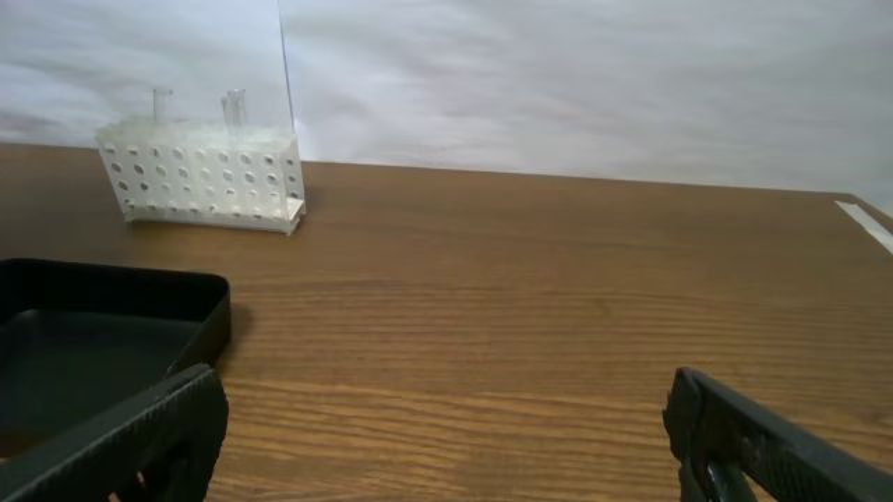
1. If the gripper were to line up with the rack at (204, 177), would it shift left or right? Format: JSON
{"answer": "left"}
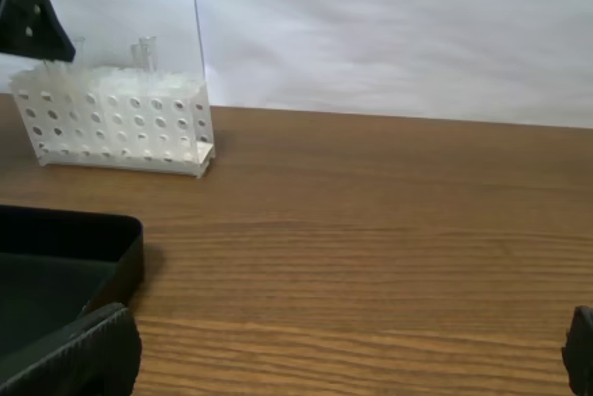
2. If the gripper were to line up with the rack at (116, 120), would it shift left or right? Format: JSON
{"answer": "left"}
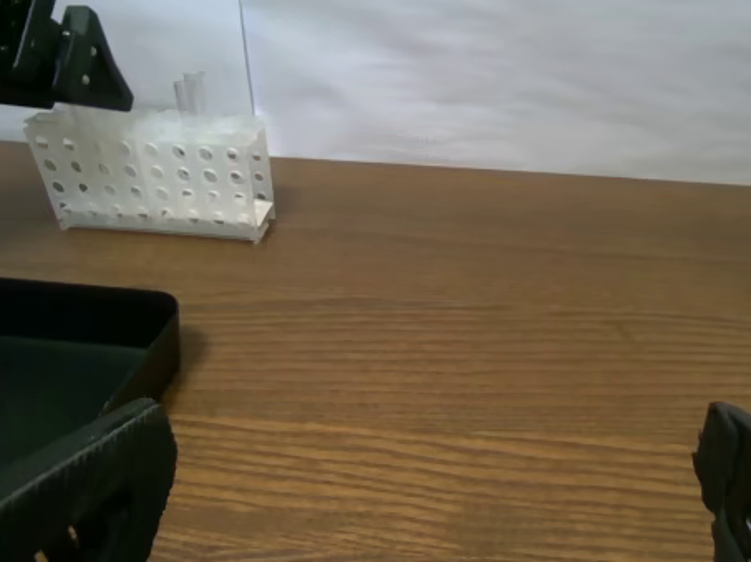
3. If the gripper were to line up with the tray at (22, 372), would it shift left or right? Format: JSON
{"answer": "left"}
